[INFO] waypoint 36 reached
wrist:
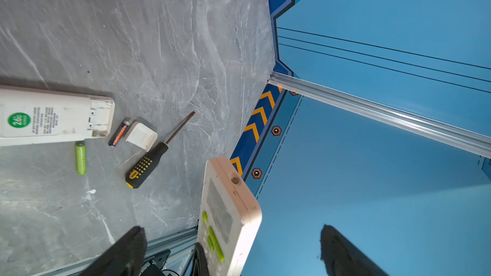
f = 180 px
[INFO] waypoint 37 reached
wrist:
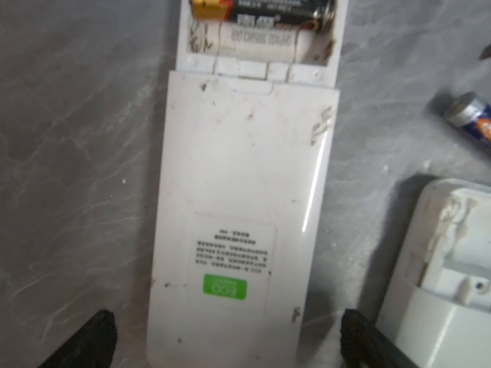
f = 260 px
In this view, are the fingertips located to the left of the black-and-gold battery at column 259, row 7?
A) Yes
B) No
A
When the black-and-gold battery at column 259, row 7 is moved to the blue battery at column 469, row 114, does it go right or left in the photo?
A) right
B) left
A
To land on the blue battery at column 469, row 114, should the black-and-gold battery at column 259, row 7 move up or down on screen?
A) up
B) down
B
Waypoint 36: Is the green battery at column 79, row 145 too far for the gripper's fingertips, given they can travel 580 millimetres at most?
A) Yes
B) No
B
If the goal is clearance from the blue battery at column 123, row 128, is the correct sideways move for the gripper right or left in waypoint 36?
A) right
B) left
A
